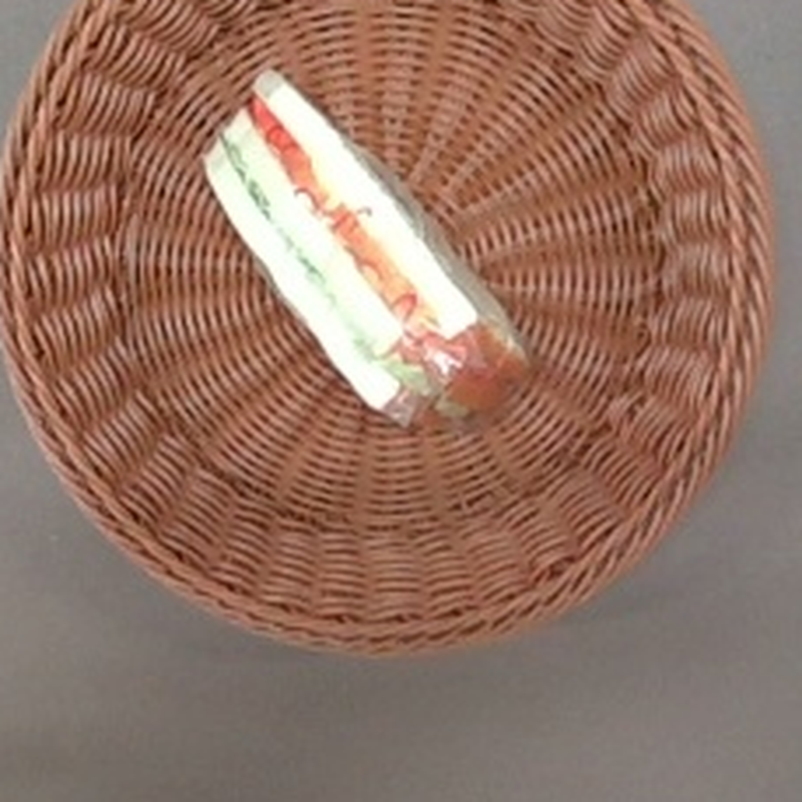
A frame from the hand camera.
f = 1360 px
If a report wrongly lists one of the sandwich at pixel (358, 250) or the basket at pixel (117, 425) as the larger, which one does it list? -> the sandwich
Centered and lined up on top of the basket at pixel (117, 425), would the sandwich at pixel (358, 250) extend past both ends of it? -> no
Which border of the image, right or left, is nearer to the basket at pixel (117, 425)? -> left
